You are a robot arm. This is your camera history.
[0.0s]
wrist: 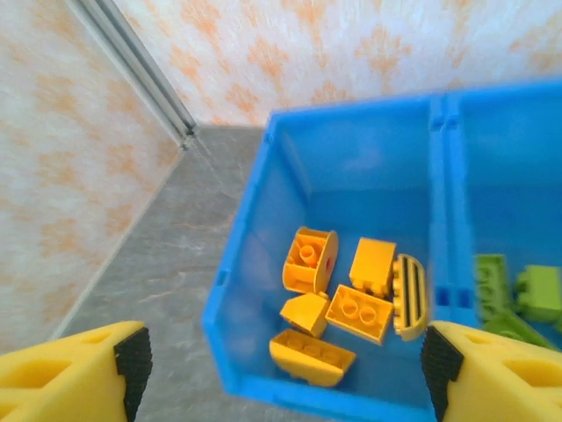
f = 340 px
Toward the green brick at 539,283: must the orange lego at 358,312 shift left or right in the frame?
right
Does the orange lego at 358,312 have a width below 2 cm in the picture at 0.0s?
Nope.
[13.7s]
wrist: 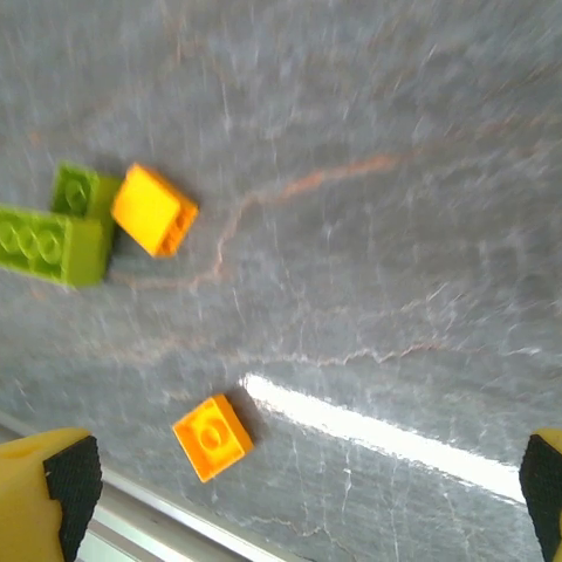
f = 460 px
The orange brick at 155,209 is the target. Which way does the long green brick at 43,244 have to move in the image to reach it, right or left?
right
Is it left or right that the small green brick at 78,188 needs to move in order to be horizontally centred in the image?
right
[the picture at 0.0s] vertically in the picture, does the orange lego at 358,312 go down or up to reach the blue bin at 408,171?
up
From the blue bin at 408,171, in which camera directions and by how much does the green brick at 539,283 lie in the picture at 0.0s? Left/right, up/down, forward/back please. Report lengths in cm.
right: 6 / down: 9 / back: 10
